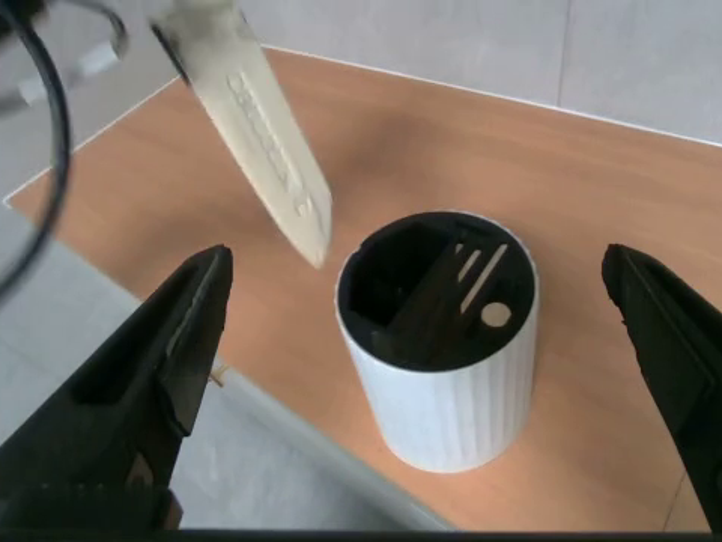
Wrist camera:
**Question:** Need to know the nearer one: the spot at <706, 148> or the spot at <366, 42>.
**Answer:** The spot at <706, 148>

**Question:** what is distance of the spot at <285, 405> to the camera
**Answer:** 22.2 inches

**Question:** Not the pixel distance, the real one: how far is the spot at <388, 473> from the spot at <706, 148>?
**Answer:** 23.9 inches

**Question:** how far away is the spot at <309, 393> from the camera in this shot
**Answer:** 22.3 inches

